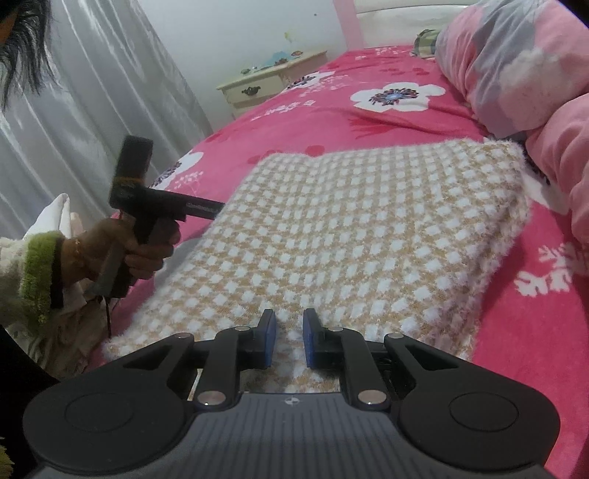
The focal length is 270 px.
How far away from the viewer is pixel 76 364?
0.947 ft

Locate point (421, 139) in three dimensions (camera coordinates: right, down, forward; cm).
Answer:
(20.0, -17.4, 36.8)

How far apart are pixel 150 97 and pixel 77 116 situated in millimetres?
400

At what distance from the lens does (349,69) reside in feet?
2.670

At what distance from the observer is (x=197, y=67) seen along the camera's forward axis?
1.292 m

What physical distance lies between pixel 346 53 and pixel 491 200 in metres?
1.242

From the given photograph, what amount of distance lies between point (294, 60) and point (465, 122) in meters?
1.038

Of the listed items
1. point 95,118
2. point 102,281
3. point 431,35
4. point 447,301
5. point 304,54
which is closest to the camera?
point 447,301

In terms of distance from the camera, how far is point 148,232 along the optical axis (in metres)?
0.258

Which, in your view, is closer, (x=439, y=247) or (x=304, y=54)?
(x=439, y=247)

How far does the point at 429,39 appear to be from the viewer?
666 millimetres

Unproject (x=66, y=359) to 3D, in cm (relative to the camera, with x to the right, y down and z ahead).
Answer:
(-33.4, 15.9, 28.1)

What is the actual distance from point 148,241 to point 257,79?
124.6 cm

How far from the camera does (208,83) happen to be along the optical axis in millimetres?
1378

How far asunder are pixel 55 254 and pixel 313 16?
1551mm

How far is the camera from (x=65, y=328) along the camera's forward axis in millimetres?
290

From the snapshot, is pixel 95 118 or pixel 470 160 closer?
pixel 470 160

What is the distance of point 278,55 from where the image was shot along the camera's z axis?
116.4 cm

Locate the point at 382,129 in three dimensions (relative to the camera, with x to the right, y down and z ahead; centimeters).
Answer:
(15.5, -21.0, 42.4)

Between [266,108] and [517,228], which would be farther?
[266,108]

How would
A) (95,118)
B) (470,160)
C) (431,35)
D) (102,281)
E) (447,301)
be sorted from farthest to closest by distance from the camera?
1. (95,118)
2. (431,35)
3. (102,281)
4. (470,160)
5. (447,301)

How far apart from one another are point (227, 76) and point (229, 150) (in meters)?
1.186

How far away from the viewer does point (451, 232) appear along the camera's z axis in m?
0.134
